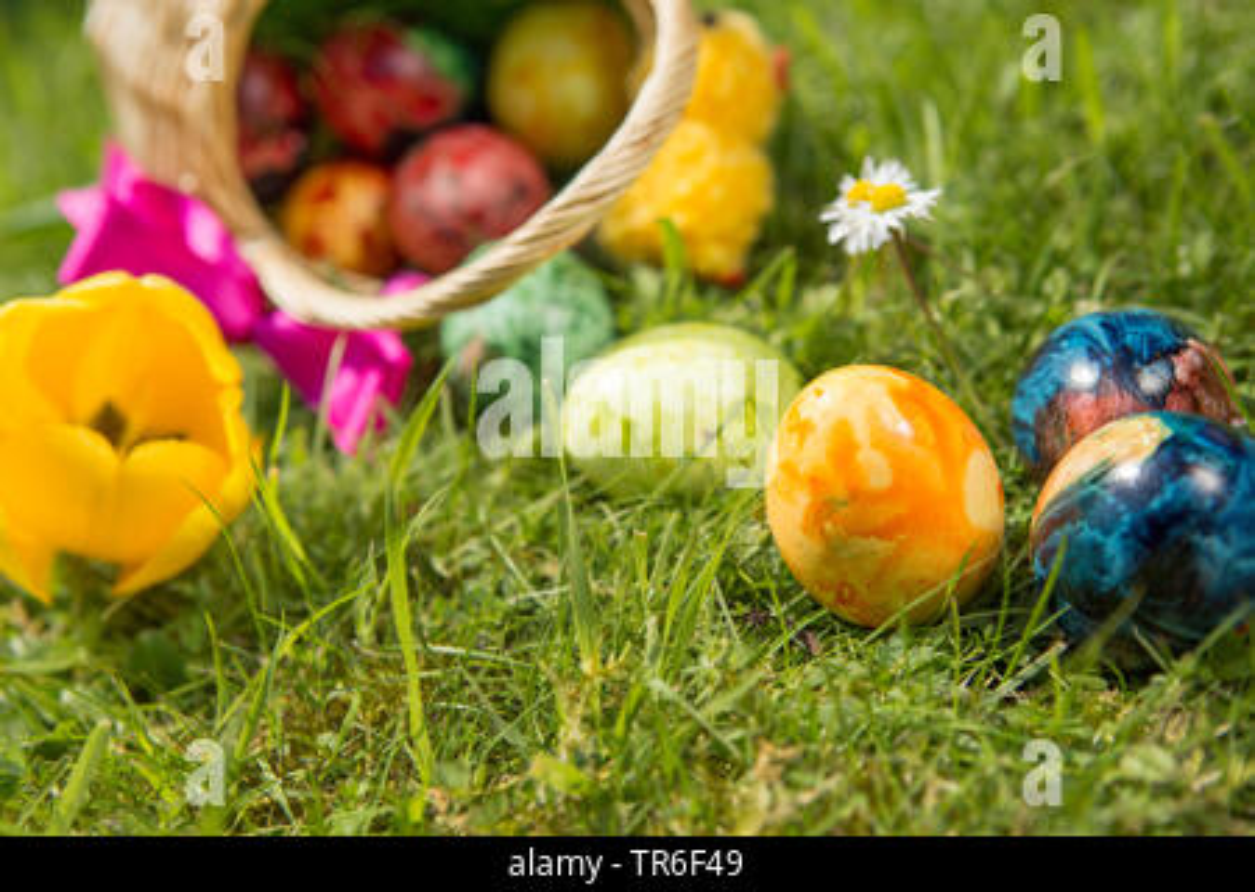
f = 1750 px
The estimated width of the green easter egg at pixel x=679, y=411 is 4 centimeters.
The speckled egg at pixel x=882, y=497 is roughly 5 centimeters across.
The camera is separated from the red easter egg at pixel x=383, y=87 by 53 centimeters.
Width-wise, the red easter egg at pixel x=383, y=87 comes in at 5 centimeters.
A ruler laid along the green easter egg at pixel x=679, y=411 would read about 6 centimeters.
